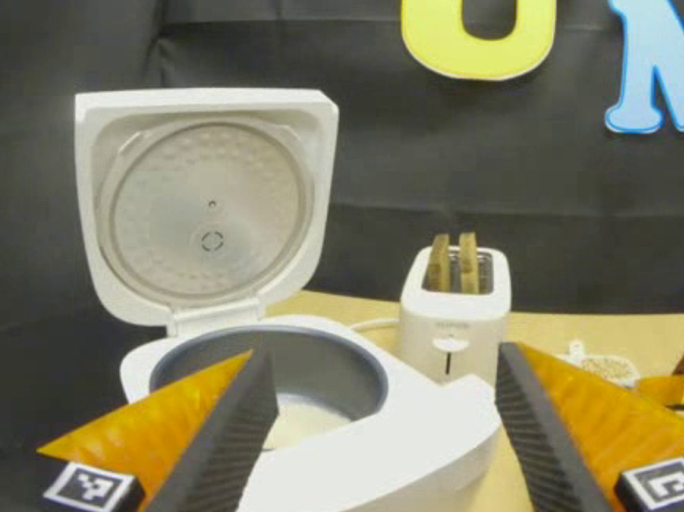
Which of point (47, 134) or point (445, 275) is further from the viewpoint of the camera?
point (47, 134)

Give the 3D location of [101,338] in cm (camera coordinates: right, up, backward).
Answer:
(-52.8, -23.4, -102.0)

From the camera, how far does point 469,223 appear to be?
978 millimetres

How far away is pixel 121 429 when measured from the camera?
0.108 meters

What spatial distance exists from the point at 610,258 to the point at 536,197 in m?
0.224

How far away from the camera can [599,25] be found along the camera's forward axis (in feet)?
2.528

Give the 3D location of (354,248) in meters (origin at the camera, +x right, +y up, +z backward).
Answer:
(0.026, 0.016, -1.046)

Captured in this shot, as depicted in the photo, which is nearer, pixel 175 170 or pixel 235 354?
pixel 175 170

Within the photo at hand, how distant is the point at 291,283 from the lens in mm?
588

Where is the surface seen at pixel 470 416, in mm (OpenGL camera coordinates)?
(91, -141, -351)

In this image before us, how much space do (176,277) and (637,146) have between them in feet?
2.816

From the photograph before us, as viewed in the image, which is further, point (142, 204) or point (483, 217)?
point (483, 217)

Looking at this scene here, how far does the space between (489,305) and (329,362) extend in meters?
0.208

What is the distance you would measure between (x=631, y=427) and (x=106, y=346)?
1124 millimetres

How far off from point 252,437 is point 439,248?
0.607 m

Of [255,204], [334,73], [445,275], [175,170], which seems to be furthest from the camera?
[334,73]

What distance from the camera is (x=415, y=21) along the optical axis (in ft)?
2.797

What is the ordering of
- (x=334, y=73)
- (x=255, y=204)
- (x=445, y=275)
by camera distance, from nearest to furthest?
(x=255, y=204)
(x=445, y=275)
(x=334, y=73)

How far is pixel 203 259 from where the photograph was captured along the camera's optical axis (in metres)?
0.515

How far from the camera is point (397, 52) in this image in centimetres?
88.6

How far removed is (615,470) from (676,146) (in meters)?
0.996

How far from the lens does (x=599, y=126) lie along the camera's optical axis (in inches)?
33.27

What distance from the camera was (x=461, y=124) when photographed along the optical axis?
91.0 centimetres
